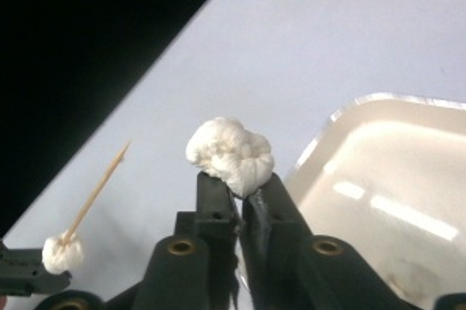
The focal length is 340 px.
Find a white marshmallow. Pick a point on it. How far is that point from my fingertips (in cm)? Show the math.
Where the fingertips would meet: pixel (228, 196), depth ≈ 11.2 cm
White marshmallow: pixel (232, 155), depth ≈ 10.1 cm
Ahead = object depth - fingertip depth = 10.1 - 11.2 = -1.1 cm
Right of the fingertips ≈ 0.0 cm
Down from the fingertips ≈ -1.3 cm
Total distance = √(ahead² + right² + down²) = √((-1.1)² + 0.0² + (-1.3)²) = 1.7 cm
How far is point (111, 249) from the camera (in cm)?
31.6
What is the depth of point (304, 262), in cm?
7.0
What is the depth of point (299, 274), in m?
0.072
